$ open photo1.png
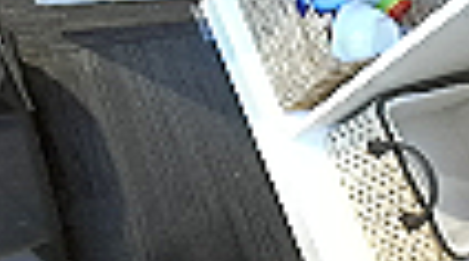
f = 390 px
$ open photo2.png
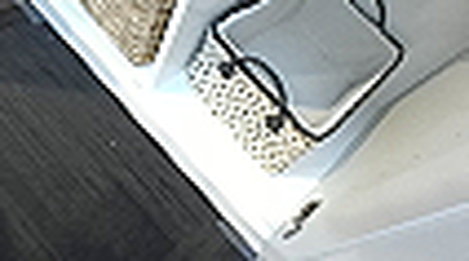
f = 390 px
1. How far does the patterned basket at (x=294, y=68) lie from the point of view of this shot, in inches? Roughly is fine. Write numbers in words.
thirty-five inches
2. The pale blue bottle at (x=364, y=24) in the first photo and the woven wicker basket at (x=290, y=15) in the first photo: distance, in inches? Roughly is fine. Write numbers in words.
seven inches
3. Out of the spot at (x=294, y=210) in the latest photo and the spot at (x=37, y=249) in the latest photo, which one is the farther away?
the spot at (x=294, y=210) in the latest photo
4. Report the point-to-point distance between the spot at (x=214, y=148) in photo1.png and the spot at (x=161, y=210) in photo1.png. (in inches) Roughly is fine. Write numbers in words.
seven inches
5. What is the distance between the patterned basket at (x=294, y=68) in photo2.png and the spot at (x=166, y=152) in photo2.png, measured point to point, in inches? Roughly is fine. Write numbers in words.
fourteen inches
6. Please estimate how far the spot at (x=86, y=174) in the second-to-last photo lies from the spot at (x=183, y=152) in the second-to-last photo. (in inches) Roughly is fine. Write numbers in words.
eight inches
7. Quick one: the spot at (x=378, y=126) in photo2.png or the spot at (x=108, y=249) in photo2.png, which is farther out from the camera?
the spot at (x=378, y=126) in photo2.png
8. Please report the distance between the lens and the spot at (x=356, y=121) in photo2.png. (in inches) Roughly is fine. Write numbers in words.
thirty-eight inches
